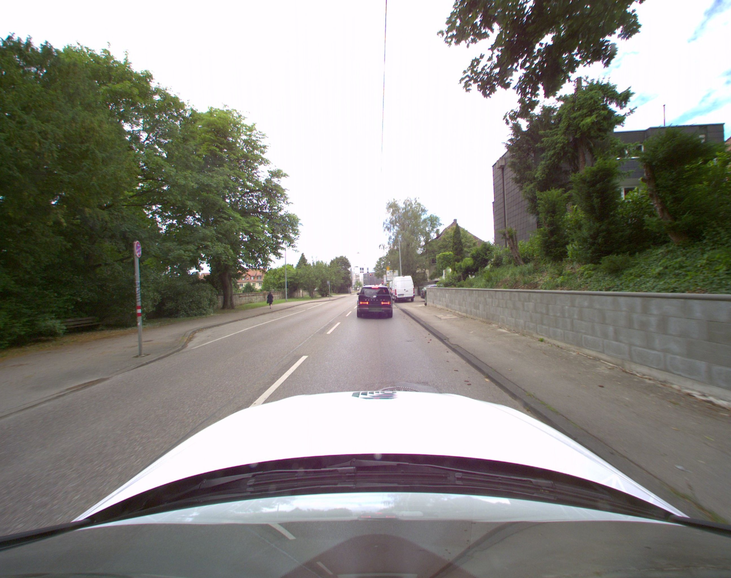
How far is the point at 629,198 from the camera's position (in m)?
7.73

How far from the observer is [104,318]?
13528mm

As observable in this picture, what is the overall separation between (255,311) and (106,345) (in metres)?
13.0

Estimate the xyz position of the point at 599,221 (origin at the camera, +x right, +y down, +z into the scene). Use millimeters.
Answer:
(6625, -1884, 7929)

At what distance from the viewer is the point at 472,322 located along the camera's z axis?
1009cm

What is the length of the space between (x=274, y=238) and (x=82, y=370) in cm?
2086

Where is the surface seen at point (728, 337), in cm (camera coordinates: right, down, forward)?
(407, 57, 312)

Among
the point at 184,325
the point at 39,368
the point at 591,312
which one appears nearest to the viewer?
the point at 591,312

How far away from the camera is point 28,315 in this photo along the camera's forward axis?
8.99m

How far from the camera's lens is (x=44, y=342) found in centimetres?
966

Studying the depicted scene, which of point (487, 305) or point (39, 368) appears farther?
point (487, 305)

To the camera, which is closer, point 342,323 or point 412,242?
point 342,323

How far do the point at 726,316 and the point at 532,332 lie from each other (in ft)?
13.0

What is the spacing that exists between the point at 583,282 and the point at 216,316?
1981cm

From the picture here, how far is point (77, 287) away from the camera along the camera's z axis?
12163 millimetres

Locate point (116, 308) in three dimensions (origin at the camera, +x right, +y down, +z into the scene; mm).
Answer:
(-12064, 959, 12958)

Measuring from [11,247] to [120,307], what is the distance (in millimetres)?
4678

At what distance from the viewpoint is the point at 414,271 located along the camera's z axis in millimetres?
42937

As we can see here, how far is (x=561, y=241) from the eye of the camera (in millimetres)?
10030

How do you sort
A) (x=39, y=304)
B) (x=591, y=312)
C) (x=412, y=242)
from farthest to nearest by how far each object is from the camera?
(x=412, y=242)
(x=39, y=304)
(x=591, y=312)

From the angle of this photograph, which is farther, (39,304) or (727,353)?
(39,304)

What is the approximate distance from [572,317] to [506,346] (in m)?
1.42

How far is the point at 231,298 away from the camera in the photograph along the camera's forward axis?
80.0ft
